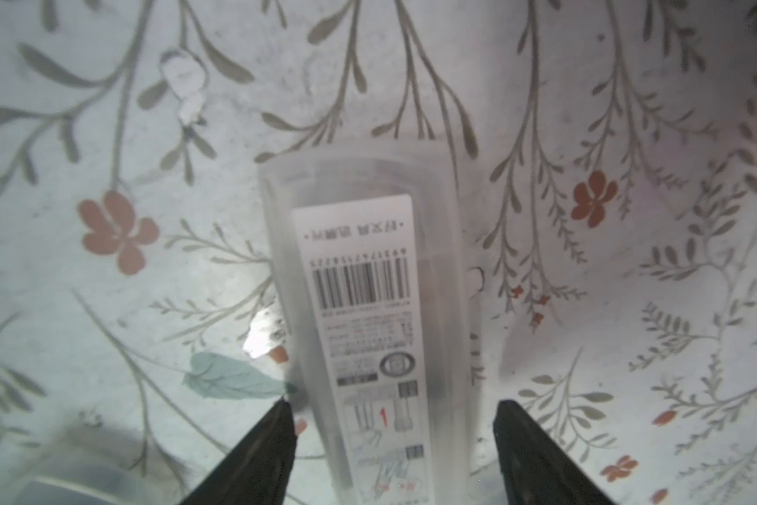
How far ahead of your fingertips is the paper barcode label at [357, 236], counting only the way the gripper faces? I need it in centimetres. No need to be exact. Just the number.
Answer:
1
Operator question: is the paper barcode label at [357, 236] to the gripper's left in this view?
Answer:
Yes.
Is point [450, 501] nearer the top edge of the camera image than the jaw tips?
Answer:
No.
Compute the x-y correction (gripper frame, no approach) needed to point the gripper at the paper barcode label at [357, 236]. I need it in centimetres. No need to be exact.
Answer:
1 left; 5 up
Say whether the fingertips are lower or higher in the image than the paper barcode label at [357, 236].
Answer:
Lower.
